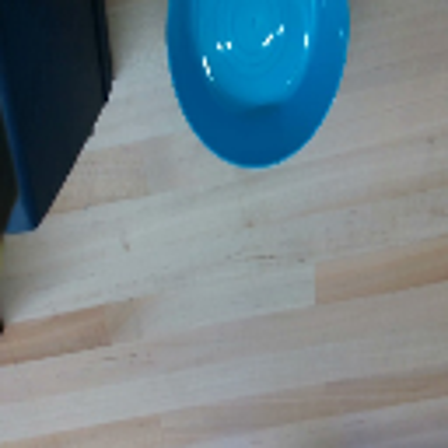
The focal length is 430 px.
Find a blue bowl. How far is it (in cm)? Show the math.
Position in the image: (257, 71)
Edge pixels: (173, 84), (337, 84)
Apparent size = 337 − 173 = 164 px
True size ≈ 11.7 cm
Distance = focal length × true size ÷ apparent size = 430 × 11.7 ÷ 164 = 30.7 cm
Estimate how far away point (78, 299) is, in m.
0.389
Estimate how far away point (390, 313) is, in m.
0.406
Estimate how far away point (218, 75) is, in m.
0.329
